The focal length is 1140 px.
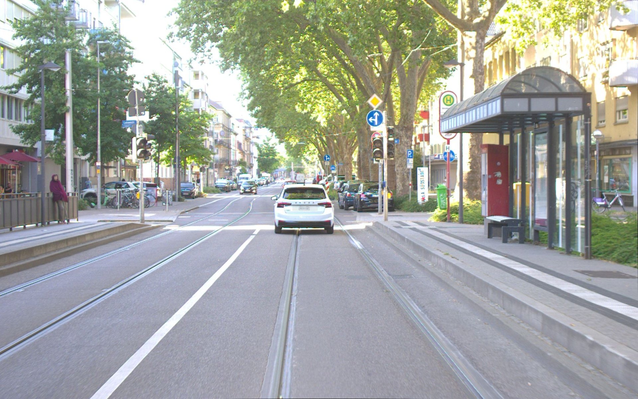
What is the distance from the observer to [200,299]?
14.4 m

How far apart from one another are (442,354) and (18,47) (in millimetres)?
56752

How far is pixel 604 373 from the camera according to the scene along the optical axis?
26.3ft

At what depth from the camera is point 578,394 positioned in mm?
7942

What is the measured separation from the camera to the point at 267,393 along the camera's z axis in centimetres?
827

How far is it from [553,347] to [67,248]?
1552cm

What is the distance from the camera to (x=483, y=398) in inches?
323

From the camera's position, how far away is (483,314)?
41.6 feet

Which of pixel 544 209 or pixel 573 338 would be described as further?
pixel 544 209

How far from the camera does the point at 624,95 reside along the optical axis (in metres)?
58.1

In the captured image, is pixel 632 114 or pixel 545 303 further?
pixel 632 114

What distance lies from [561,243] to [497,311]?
27.7 ft

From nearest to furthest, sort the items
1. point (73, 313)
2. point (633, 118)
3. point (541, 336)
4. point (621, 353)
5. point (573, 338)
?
point (621, 353) → point (573, 338) → point (541, 336) → point (73, 313) → point (633, 118)

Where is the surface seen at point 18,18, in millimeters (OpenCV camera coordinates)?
(-16610, -9783, 63388)

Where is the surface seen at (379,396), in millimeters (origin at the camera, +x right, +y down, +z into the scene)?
(450, 1423, 8129)

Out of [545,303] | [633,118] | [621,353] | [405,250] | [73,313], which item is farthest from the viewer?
[633,118]

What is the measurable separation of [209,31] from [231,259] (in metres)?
37.0

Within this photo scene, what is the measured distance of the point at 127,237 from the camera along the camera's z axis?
29.3 meters

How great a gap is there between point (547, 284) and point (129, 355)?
5.28 metres

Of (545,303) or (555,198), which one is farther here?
(555,198)

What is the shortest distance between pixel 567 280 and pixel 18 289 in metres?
7.78

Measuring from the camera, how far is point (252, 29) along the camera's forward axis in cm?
5606

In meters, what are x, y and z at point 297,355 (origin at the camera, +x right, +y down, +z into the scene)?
(-0.17, 1.39, 9.96)
